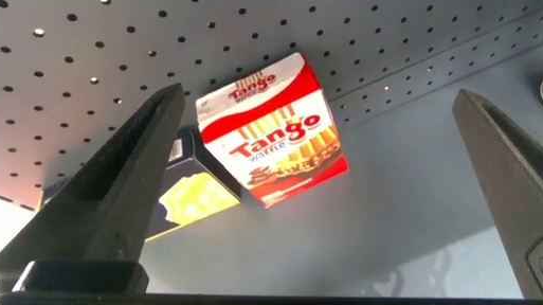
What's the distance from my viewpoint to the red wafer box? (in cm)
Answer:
Roughly 27.5 cm.
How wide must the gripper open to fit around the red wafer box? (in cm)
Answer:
Roughly 9.8 cm.
